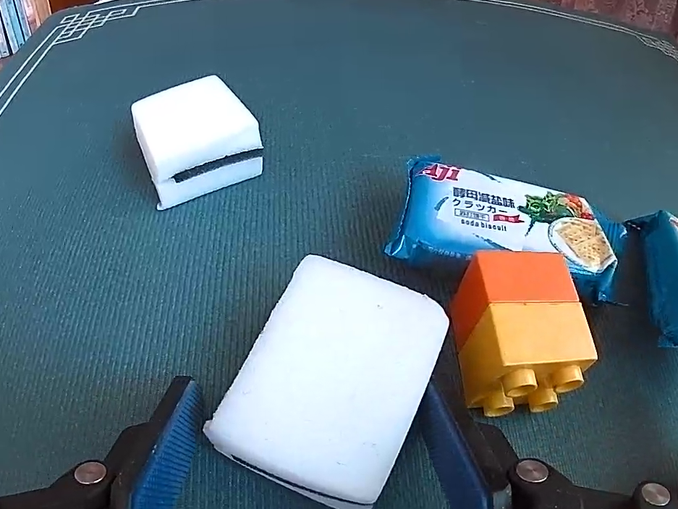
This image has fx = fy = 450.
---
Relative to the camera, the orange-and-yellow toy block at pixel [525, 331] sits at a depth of 11 centimeters.
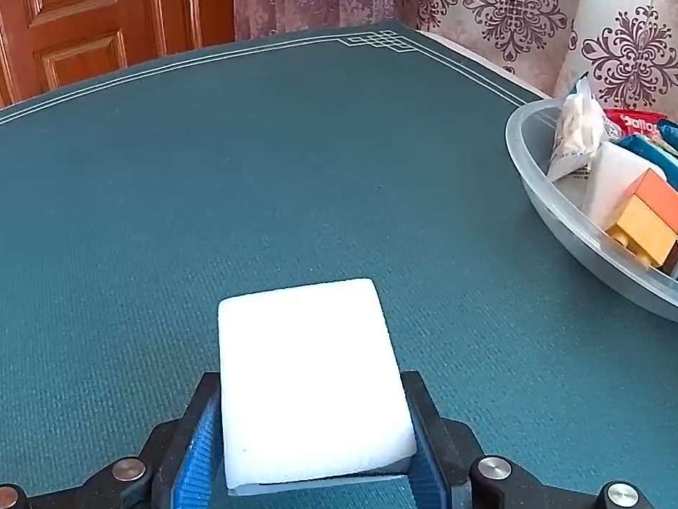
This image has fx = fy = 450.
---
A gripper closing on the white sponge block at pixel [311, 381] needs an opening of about 4 centimeters.
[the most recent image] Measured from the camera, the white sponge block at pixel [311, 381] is 11 centimeters away.
